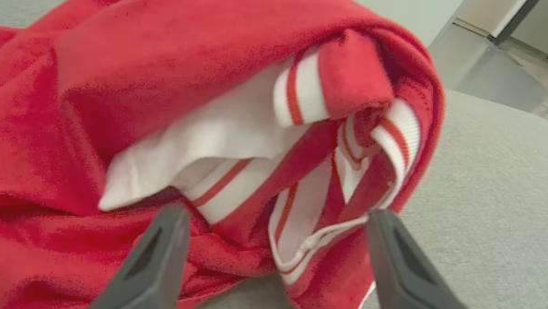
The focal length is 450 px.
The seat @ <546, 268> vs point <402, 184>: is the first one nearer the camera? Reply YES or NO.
NO
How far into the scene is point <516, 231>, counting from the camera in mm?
389
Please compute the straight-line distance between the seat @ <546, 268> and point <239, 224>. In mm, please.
309
